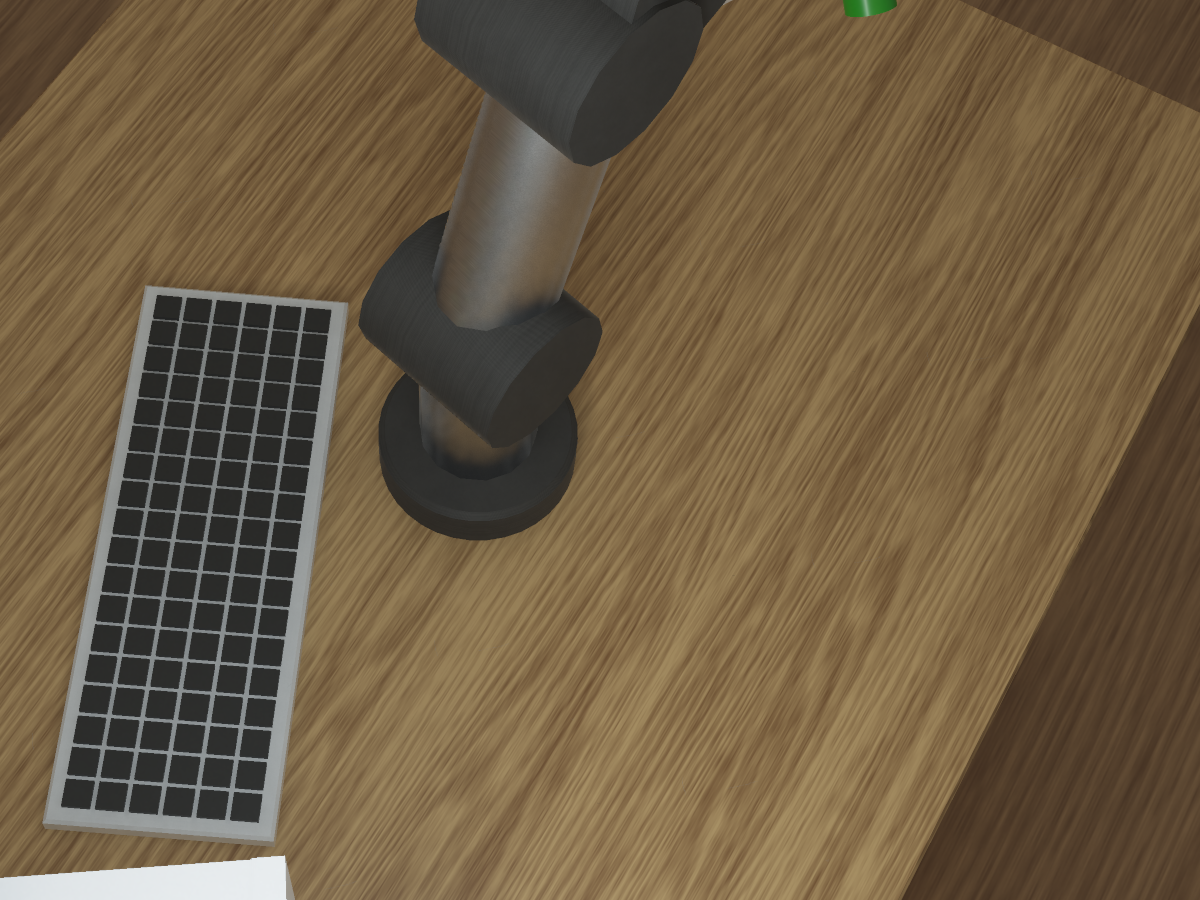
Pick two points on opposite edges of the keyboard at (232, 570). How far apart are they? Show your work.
Real span ≈ 13.2 cm
Edges: (94, 551), (311, 581)
Apparent span = √((311 - 94)² + (581 - 551)²) = 219 px
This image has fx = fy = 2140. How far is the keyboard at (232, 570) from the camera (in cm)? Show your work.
Depth = focal length · real span / apparent span = 2140 · 13.2 / 219 = 129.0 cm
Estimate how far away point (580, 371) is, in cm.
122.3
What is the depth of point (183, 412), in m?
1.322
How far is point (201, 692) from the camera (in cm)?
124.1
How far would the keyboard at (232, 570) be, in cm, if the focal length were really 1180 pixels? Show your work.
Depth = focal length · real span / apparent span = 1180 · 13.2 / 219 = 71.1 cm
